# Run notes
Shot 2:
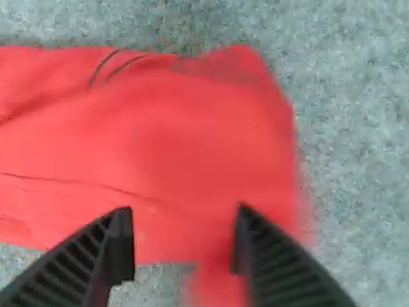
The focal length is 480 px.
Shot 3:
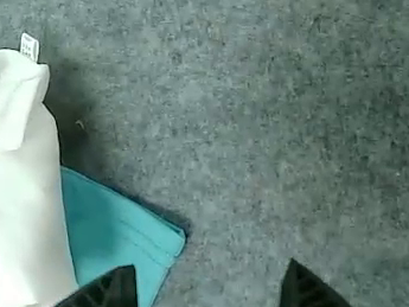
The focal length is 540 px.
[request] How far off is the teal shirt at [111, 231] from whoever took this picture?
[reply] 9.3 inches.
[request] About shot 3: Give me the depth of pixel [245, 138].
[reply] 9.6 inches.
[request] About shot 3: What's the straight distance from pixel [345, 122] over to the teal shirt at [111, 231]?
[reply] 4.5 inches.
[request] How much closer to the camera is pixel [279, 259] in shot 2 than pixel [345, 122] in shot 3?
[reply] 5.2 inches.
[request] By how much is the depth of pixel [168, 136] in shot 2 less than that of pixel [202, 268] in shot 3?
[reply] 2.3 inches.
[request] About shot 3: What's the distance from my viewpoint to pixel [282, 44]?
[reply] 9.5 inches.
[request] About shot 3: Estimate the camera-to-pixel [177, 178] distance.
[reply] 9.6 inches.
